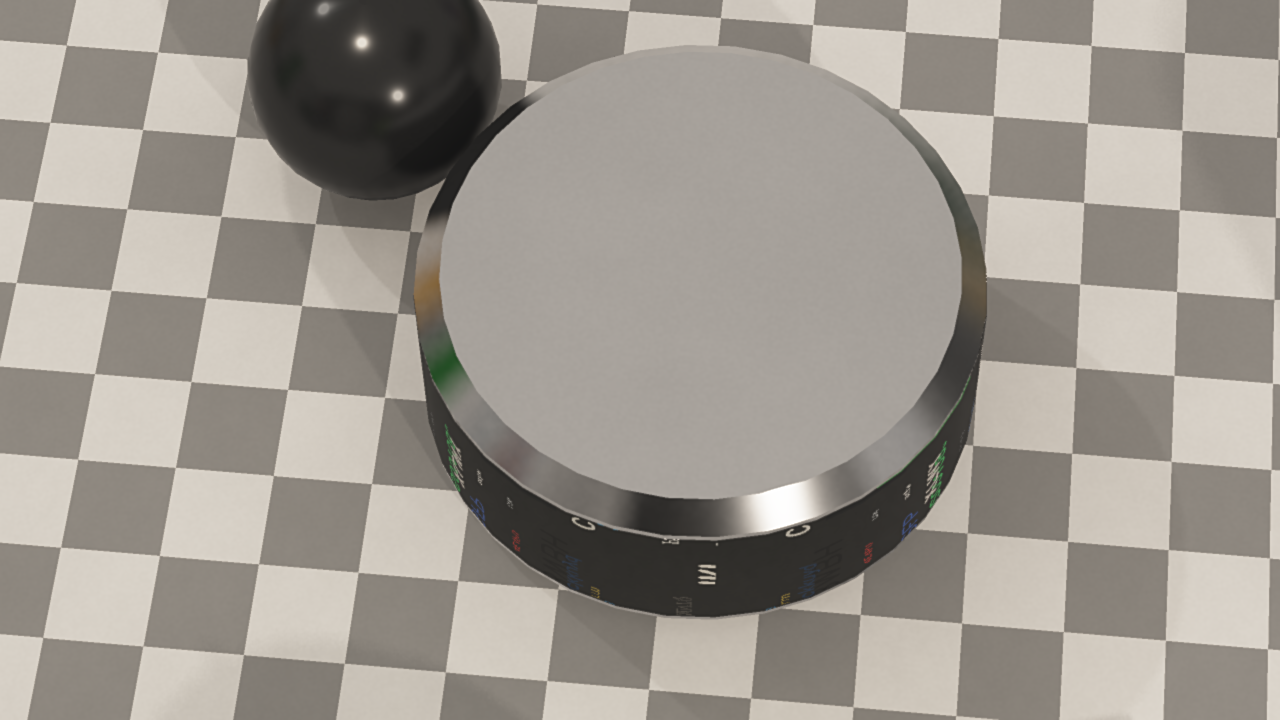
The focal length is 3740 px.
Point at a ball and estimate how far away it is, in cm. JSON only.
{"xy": [373, 89], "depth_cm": 56.8}
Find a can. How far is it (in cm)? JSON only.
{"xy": [700, 330], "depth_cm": 54.6}
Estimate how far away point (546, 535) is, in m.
0.548
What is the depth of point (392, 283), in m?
0.591
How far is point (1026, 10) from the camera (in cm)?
61.6
